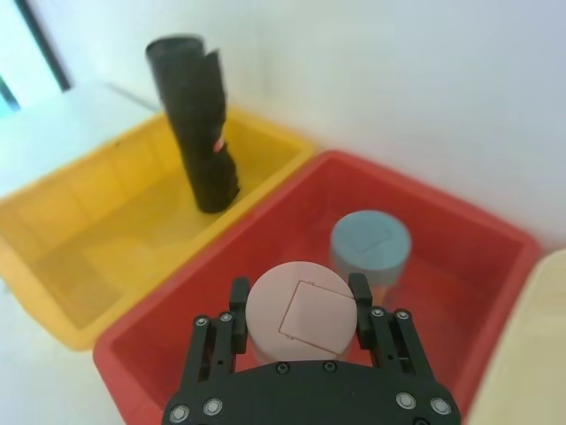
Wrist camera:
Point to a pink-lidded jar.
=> [301, 316]
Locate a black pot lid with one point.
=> can't see any black pot lid
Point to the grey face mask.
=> not in the image
